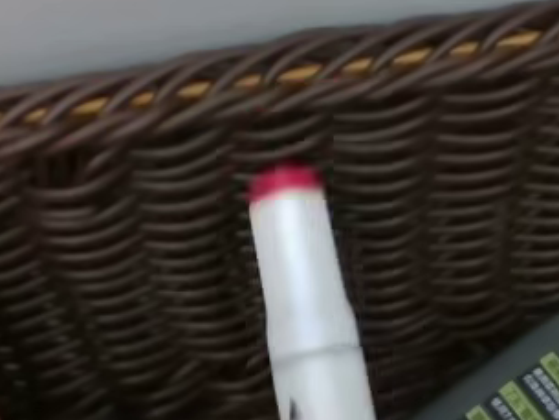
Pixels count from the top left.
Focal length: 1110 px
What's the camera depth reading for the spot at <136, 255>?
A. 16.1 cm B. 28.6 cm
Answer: B
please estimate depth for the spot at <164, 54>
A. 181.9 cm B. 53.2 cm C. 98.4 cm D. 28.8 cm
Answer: D
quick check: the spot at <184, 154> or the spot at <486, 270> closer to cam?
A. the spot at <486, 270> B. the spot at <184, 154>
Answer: B
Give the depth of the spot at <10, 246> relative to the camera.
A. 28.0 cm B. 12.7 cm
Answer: A
